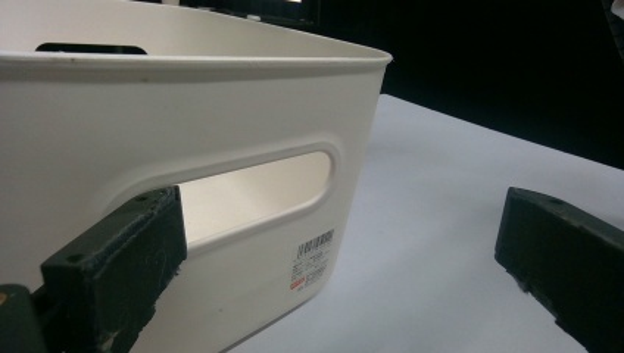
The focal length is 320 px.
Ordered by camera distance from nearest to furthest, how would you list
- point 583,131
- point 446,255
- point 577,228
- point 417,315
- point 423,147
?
point 577,228 → point 417,315 → point 446,255 → point 423,147 → point 583,131

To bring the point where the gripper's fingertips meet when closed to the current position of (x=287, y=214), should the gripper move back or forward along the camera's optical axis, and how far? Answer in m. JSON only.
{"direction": "forward", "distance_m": 0.043}

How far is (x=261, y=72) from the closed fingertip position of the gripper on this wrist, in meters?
0.053

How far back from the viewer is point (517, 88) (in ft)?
2.354

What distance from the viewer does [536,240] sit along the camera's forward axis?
2.65 inches

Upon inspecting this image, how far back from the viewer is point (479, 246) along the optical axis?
0.950 ft

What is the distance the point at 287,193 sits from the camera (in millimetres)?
256

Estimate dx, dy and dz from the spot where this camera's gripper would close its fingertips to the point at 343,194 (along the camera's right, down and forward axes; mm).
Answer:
(8, 3, 69)

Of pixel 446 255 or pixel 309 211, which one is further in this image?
pixel 446 255

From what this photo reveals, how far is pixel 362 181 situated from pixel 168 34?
25.2cm

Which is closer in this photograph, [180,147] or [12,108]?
[12,108]

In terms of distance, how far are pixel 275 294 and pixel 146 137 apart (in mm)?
119

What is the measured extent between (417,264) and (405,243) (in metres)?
0.025

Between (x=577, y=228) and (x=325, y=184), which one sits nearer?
(x=577, y=228)

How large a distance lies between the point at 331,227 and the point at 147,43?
259mm

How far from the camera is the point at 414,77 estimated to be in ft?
2.914

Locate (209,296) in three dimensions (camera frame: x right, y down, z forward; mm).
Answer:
(-47, 55, 145)

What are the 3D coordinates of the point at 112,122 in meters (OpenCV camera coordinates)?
(-0.056, -0.015, 0.090)

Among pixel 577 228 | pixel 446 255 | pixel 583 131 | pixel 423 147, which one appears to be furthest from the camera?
pixel 583 131

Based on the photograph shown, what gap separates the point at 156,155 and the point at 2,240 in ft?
0.145

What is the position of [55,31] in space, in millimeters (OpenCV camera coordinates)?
(-211, -119, 260)

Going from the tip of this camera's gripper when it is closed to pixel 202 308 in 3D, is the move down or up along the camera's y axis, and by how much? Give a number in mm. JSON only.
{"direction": "down", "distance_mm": 53}

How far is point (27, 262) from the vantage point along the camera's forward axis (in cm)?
9.0

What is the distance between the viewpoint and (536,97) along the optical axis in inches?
27.40

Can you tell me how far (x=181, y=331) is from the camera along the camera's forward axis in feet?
0.469

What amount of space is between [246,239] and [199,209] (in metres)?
0.151

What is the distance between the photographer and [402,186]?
1.215 feet
